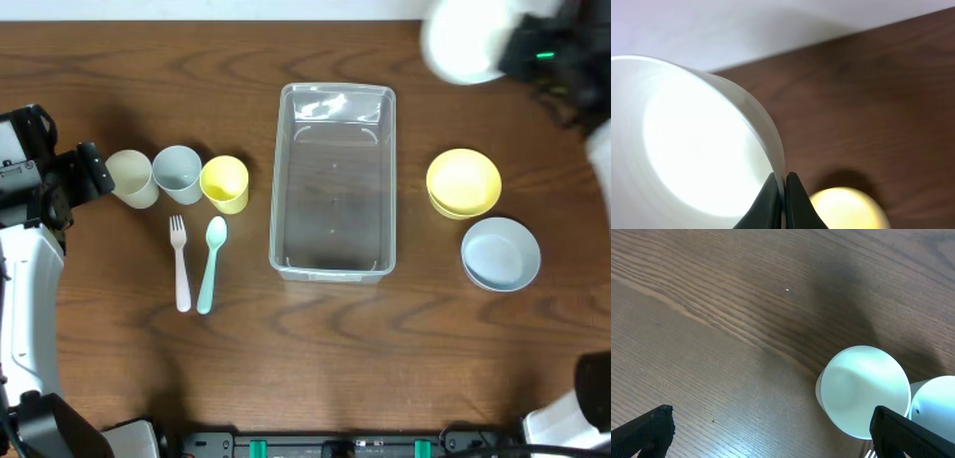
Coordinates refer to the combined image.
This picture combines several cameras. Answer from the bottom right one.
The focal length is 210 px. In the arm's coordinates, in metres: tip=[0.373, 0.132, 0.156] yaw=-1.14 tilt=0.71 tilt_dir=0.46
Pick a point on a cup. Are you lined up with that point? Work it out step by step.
Cup: pixel (863, 390)
Going straight down, the gripper lands at: (771, 404)
Error right in the picture: about 0.113 m
Error up in the picture: about 0.018 m
Picture right, in the arm's axes = (cos(yaw), sin(yaw)) = (cos(-1.14), sin(-1.14)) = (0.418, -0.909)
Picture up, in the arm's axes = (-sin(yaw), cos(yaw)) = (0.909, 0.418)
Move = error right * picture right + error up * picture up = 0.113 * (0.418, -0.909) + 0.018 * (0.909, 0.418) = (0.064, -0.095) m
New position = tip + move = (0.373, 0.132) + (0.064, -0.095) = (0.437, 0.037) m
Length of the move = sqrt(0.064^2 + (-0.095)^2) = 0.115 m
Lined up (within 0.02 m)? 0.115 >= 0.02, so no
